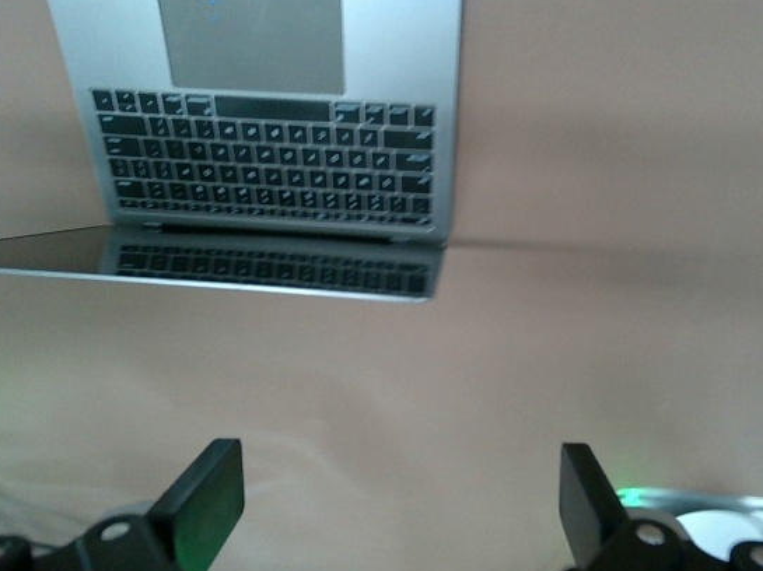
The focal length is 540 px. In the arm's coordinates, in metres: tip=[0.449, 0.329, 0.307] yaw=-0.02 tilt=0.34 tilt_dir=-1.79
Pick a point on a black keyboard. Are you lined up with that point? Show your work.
Black keyboard: pixel (188, 153)
Spot straight below the gripper: (449, 169)
Offset right in the image ≈ -0.214 m
Offset up in the image ≈ 0.013 m
Image right, in the arm's axes = (cos(yaw), sin(yaw)) = (cos(-0.02), sin(-0.02)) = (1.000, -0.020)
Image up, in the arm's axes = (-sin(yaw), cos(yaw)) = (0.020, 1.000)
Move = offset right * image right + offset up * image up = -0.214 * (1.000, -0.020) + 0.013 * (0.020, 1.000) = (-0.214, 0.017) m
Goal = tip + move = (0.449, 0.329) + (-0.214, 0.017) = (0.235, 0.346) m
Length of the move = sqrt((-0.214)^2 + 0.017^2) = 0.215 m
Lined up (within 0.02 m)? 0.215 >= 0.02, so no
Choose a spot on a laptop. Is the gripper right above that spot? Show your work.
Laptop: pixel (256, 100)
Spot straight below the gripper: (449, 169)
Offset right in the image ≈ -0.150 m
Offset up in the image ≈ 0.055 m
Image right, in the arm's axes = (cos(yaw), sin(yaw)) = (cos(-0.02), sin(-0.02)) = (1.000, -0.020)
Image up, in the arm's axes = (-sin(yaw), cos(yaw)) = (0.020, 1.000)
Move = offset right * image right + offset up * image up = -0.150 * (1.000, -0.020) + 0.055 * (0.020, 1.000) = (-0.149, 0.058) m
Goal = tip + move = (0.449, 0.329) + (-0.149, 0.058) = (0.300, 0.387) m
Length of the move = sqrt((-0.149)^2 + 0.058^2) = 0.160 m
Lined up (within 0.02 m)? 0.160 >= 0.02, so no
